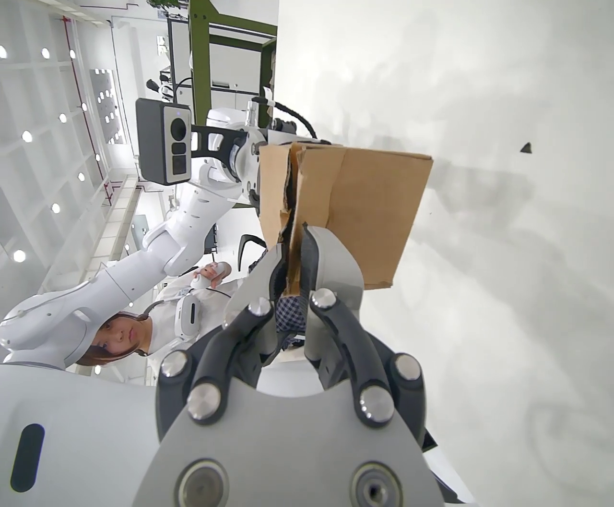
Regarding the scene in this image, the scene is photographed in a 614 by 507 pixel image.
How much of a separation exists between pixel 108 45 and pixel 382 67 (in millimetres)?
7337

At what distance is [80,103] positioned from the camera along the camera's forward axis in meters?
4.831

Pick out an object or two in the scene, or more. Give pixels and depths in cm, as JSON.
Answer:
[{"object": "carton", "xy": [365, 207], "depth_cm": 13.3}, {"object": "small dark scrap", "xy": [525, 148], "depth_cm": 14.6}]

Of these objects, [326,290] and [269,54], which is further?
[269,54]

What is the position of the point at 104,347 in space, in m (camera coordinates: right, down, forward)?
(-0.578, 0.317, 0.634)

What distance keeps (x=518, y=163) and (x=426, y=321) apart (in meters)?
0.176

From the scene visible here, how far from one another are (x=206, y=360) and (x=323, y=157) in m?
0.103

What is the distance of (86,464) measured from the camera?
8.91 inches

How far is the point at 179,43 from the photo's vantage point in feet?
3.910

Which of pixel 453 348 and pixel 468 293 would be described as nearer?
pixel 468 293

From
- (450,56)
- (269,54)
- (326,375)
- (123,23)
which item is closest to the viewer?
(326,375)

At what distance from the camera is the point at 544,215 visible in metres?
0.142

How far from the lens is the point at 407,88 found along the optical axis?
227 mm

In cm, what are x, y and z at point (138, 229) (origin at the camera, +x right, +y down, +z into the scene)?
(-390.9, -26.2, 540.0)

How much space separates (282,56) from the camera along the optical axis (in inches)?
18.52

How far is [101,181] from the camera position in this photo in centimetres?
554.1

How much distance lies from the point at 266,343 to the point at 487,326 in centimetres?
20.9

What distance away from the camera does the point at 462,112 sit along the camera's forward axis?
183mm
